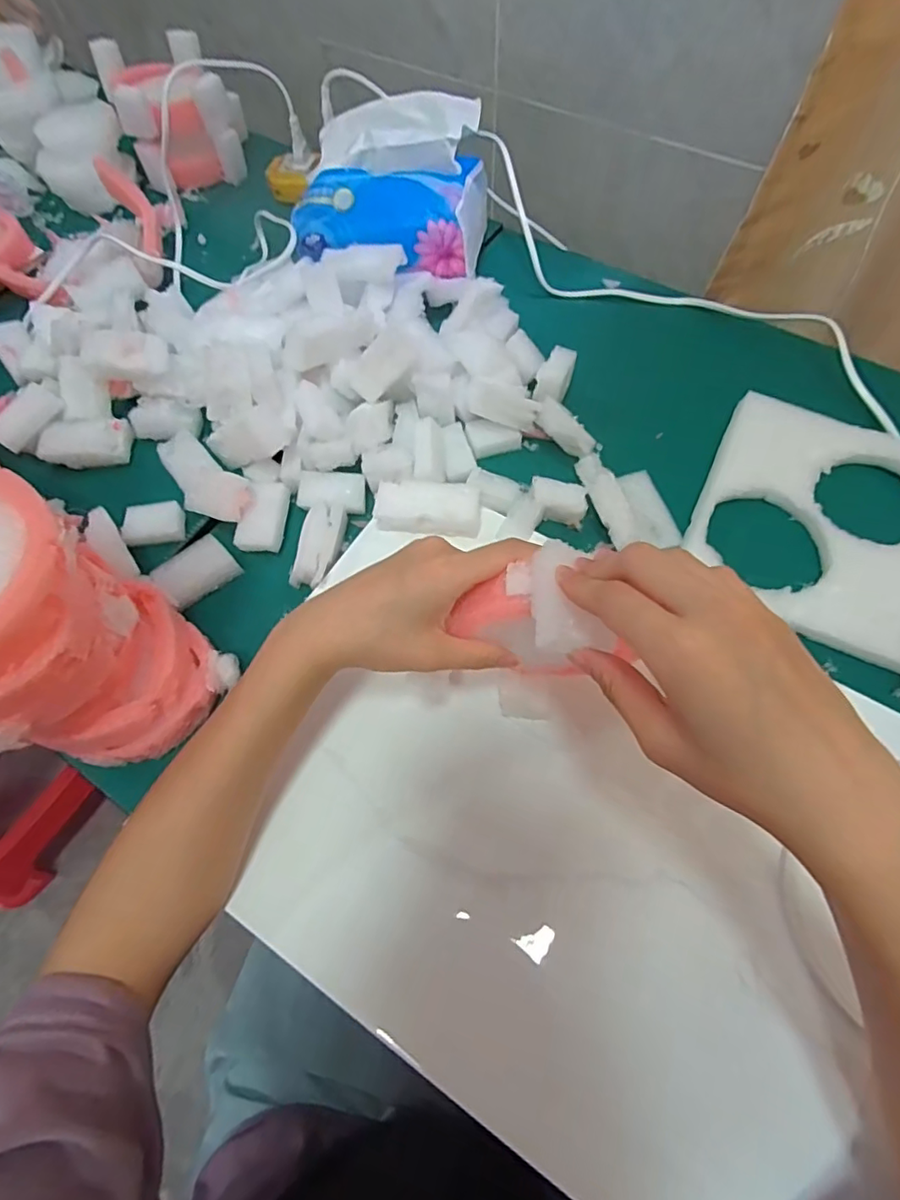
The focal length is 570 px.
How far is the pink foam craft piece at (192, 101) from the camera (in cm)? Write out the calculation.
Opposite edges: (167, 30), (241, 182)
True size ≈ 17.2 cm
Size in the image = √((241 − 167)² + (182 − 30)²) = 169 px
Distance = focal length × true size ÷ size in the image = 570 × 17.2 ÷ 169 = 58.0 cm
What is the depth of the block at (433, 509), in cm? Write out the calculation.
Opposite edges: (373, 506), (481, 513)
True size ≈ 7.6 cm
Size in the image = √((481 − 373)² + (513 − 506)²) = 108 px
Distance = focal length × true size ÷ size in the image = 570 × 7.6 ÷ 108 = 40.1 cm
